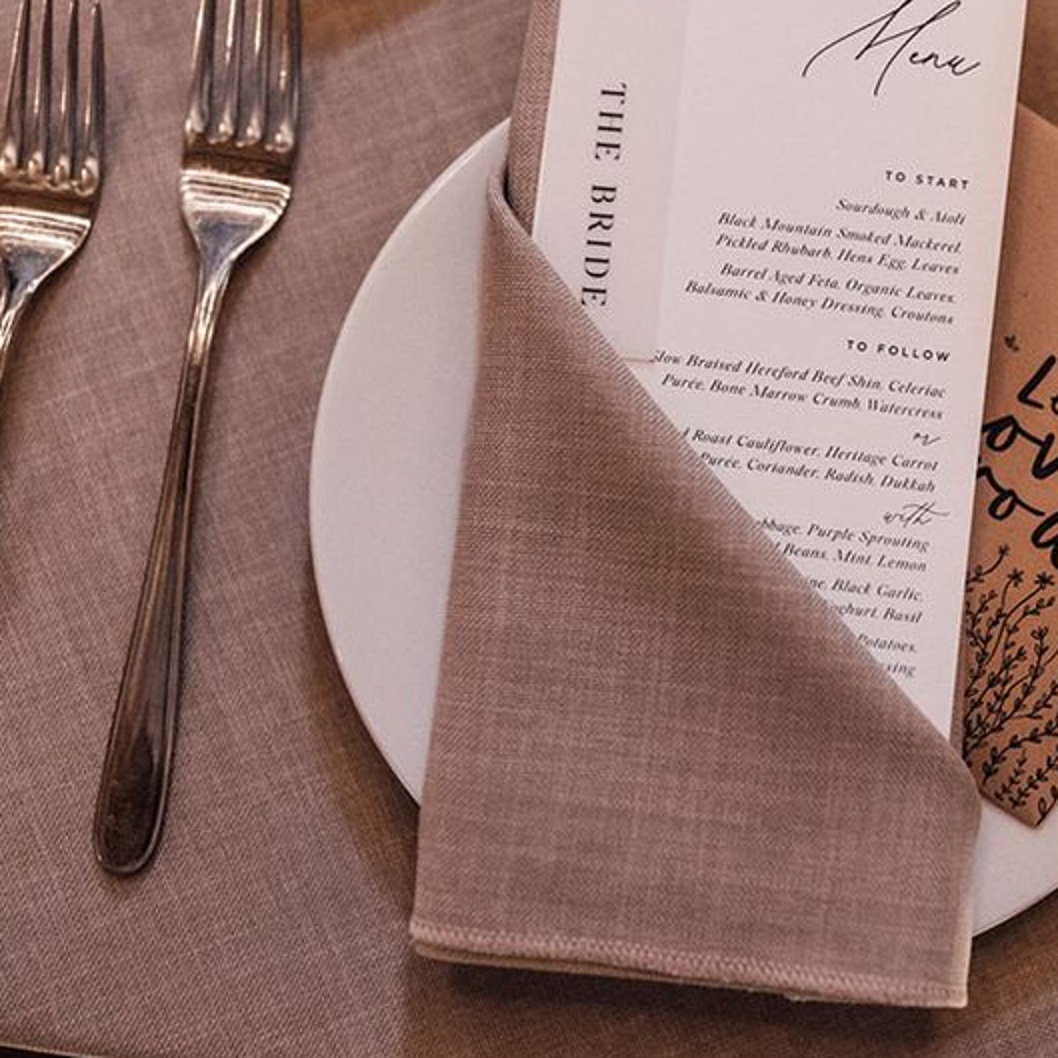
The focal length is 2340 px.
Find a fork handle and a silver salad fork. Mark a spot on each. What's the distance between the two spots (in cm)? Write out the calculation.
Fork handle: pixel (159, 629), depth ≈ 51.3 cm
Silver salad fork: pixel (221, 233), depth ≈ 53.6 cm
Offset across the image ≈ 8.9 cm
Depth offset = 53.6 − 51.3 = 2.3 cm
Straight-line distance = √(offset across the image² + depth offset²) = √(8.9² + 2.3²) = 9.2 cm
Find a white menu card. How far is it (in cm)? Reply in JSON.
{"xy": [799, 213], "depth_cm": 50.2}
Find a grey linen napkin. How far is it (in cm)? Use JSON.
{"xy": [659, 691], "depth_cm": 48.1}
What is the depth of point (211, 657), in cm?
52.0
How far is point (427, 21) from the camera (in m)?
0.552
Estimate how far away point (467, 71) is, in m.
0.549
